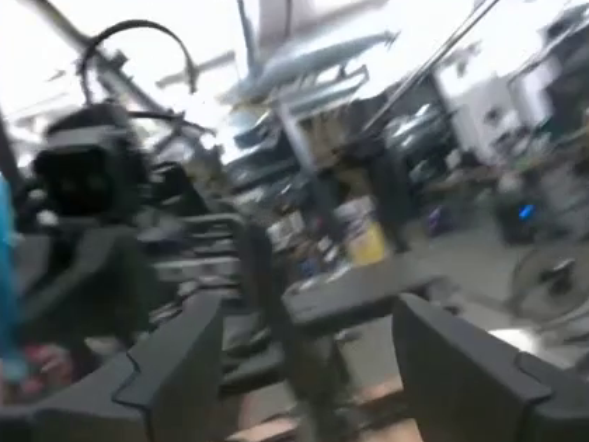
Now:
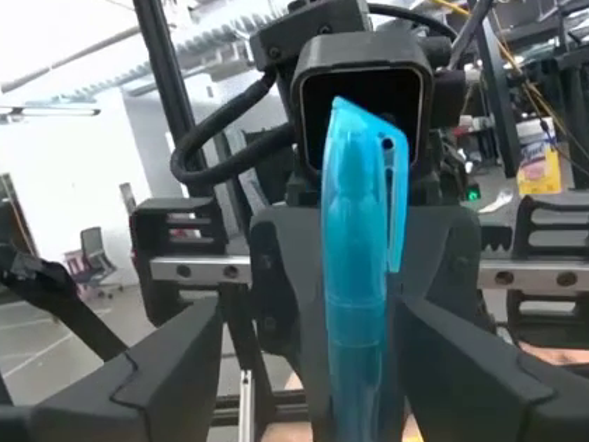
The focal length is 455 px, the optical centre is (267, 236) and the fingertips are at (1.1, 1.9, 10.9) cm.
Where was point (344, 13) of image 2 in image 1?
[97, 117]
